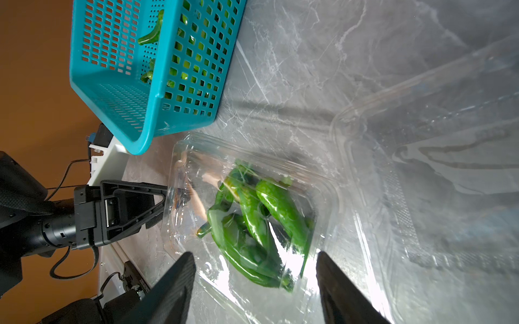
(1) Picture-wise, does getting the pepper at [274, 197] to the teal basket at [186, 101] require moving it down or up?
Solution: up
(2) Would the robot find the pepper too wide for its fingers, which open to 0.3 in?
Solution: yes
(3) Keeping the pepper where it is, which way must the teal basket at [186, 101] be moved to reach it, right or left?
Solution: right
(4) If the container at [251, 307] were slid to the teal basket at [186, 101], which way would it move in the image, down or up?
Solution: up
